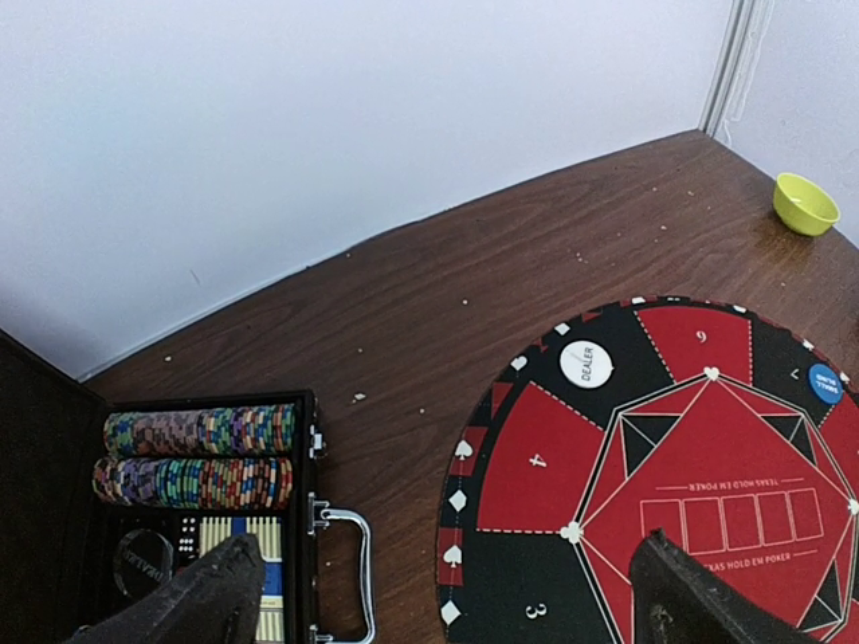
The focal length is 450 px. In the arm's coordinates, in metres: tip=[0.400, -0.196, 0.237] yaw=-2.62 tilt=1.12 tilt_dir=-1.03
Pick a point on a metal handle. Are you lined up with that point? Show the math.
Metal handle: pixel (329, 513)
Going straight down, the gripper lands at: (457, 619)
Error right in the image ≈ -0.090 m
Error up in the image ≈ 0.070 m
Image right, in the arm's axes = (cos(yaw), sin(yaw)) = (cos(-2.62), sin(-2.62)) = (-0.867, -0.498)
Image up, in the arm's axes = (-sin(yaw), cos(yaw)) = (0.498, -0.867)
Move = error right · image right + error up · image up = -0.090 · (-0.867, -0.498) + 0.070 · (0.498, -0.867) = (0.113, -0.016) m
New position = tip + move = (0.400, -0.196) + (0.113, -0.016) = (0.513, -0.212) m
Length of the move = √(0.113² + (-0.016)²) = 0.114 m
Lined up (within 0.02 m)? 0.114 ≥ 0.02, so no
